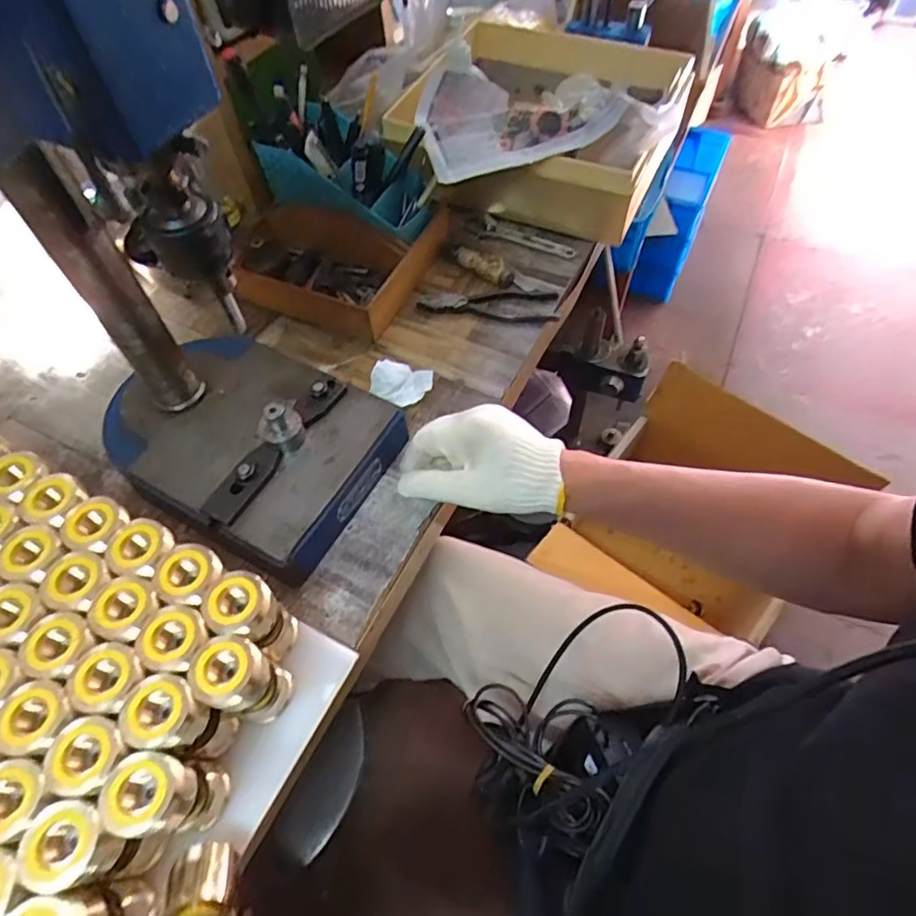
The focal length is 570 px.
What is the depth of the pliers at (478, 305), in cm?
63.2
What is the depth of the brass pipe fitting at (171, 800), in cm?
35.1
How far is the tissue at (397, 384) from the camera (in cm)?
57.2
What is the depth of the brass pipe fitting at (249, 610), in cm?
40.7
